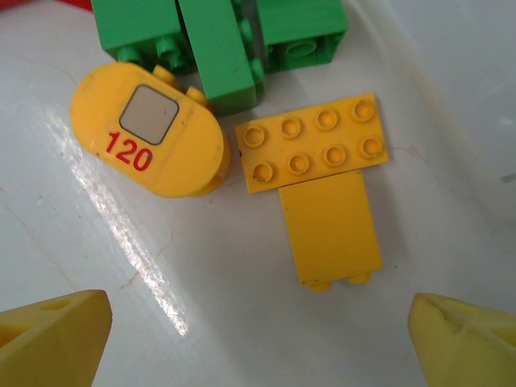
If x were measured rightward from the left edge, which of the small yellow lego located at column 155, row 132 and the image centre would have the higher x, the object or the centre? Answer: the centre
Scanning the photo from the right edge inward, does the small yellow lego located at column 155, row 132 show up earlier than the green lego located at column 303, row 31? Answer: no
